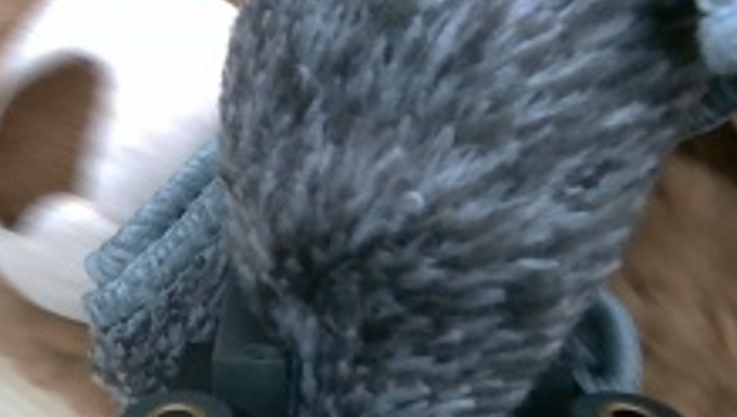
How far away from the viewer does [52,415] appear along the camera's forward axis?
182 millimetres

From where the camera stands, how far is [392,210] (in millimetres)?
69

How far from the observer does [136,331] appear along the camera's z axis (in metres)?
0.090

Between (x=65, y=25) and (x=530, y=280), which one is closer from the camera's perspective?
(x=530, y=280)

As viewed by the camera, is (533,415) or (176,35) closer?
(533,415)

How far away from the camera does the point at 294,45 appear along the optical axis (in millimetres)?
71

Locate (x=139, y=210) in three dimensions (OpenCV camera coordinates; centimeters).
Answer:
(-3.1, 0.0, 9.7)

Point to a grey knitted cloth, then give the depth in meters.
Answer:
[425, 105], 0.068 meters

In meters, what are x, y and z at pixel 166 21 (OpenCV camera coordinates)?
(-0.033, -0.030, 0.117)

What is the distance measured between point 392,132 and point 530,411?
0.031 metres

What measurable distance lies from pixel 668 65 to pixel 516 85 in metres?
0.014

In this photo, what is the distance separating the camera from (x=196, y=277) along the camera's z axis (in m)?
0.089

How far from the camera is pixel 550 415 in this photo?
0.075m

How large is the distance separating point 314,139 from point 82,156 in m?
0.060

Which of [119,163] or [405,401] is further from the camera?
[119,163]

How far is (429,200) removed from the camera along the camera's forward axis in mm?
68

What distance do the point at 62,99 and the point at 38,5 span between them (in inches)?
0.69

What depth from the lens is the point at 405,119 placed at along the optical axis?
0.224 feet
